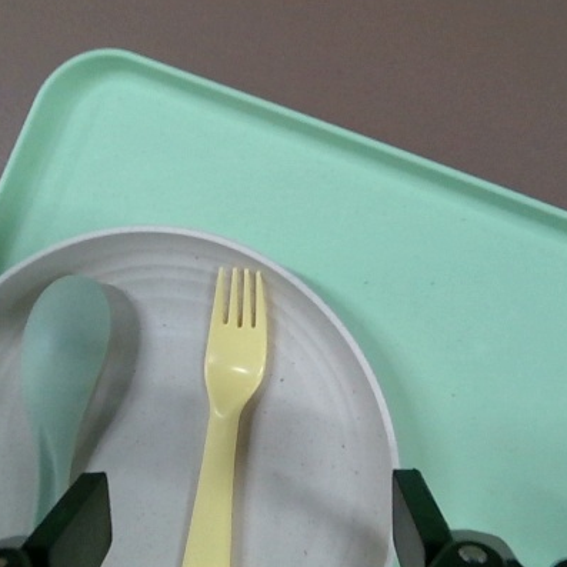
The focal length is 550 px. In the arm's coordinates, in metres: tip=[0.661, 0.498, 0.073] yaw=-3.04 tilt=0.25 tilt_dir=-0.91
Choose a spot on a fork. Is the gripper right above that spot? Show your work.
Fork: at (224, 420)
Where the gripper would land: (278, 451)
Gap right in the picture: about -0.019 m
Gap up in the picture: about 0.013 m
Picture right, in the arm's axes = (cos(yaw), sin(yaw)) = (cos(-3.04), sin(-3.04)) = (-0.995, -0.101)
Picture up, in the arm's axes = (-sin(yaw), cos(yaw)) = (0.101, -0.995)
Move = gap right * picture right + gap up * picture up = -0.019 * (-0.995, -0.101) + 0.013 * (0.101, -0.995) = (0.020, -0.011) m
Goal = tip + move = (0.661, 0.498) + (0.020, -0.011) = (0.681, 0.487) m
Distance to move = sqrt(0.020^2 + (-0.011)^2) = 0.023 m
Lined up (within 0.02 m)? 0.023 >= 0.02, so no
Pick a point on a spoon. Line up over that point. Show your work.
Spoon: at (63, 356)
Where the gripper would land: (278, 451)
Gap right in the picture: about -0.073 m
Gap up in the picture: about 0.039 m
Picture right, in the arm's axes = (cos(yaw), sin(yaw)) = (cos(-3.04), sin(-3.04)) = (-0.995, -0.101)
Picture up, in the arm's axes = (-sin(yaw), cos(yaw)) = (0.101, -0.995)
Move = gap right * picture right + gap up * picture up = -0.073 * (-0.995, -0.101) + 0.039 * (0.101, -0.995) = (0.077, -0.031) m
Goal = tip + move = (0.661, 0.498) + (0.077, -0.031) = (0.738, 0.467) m
Distance to move = sqrt(0.077^2 + (-0.031)^2) = 0.083 m
Lined up to begin with (within 0.02 m)? 0.083 >= 0.02, so no
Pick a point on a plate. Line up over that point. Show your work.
Plate: at (313, 514)
Where the gripper would land: (278, 451)
Gap right in the picture: about 0.012 m
Gap up in the picture: about -0.026 m
Picture right, in the arm's axes = (cos(yaw), sin(yaw)) = (cos(-3.04), sin(-3.04)) = (-0.995, -0.101)
Picture up, in the arm's axes = (-sin(yaw), cos(yaw)) = (0.101, -0.995)
Move = gap right * picture right + gap up * picture up = 0.012 * (-0.995, -0.101) + (-0.026) * (0.101, -0.995) = (-0.015, 0.025) m
Goal = tip + move = (0.661, 0.498) + (-0.015, 0.025) = (0.646, 0.523) m
Distance to move = sqrt((-0.015)^2 + 0.025^2) = 0.029 m
Lined up to begin with (within 0.02 m)? 0.029 >= 0.02, so no
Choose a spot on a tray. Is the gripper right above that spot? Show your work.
Tray: at (513, 370)
Where the gripper would land: (278, 451)
Gap right in the picture: about 0.093 m
Gap up in the picture: about 0.030 m
Picture right, in the arm's axes = (cos(yaw), sin(yaw)) = (cos(-3.04), sin(-3.04)) = (-0.995, -0.101)
Picture up, in the arm's axes = (-sin(yaw), cos(yaw)) = (0.101, -0.995)
Move = gap right * picture right + gap up * picture up = 0.093 * (-0.995, -0.101) + 0.030 * (0.101, -0.995) = (-0.090, -0.039) m
Goal = tip + move = (0.661, 0.498) + (-0.090, -0.039) = (0.571, 0.459) m
Distance to move = sqrt((-0.090)^2 + (-0.039)^2) = 0.098 m
Lined up (within 0.02 m)? 0.098 >= 0.02, so no
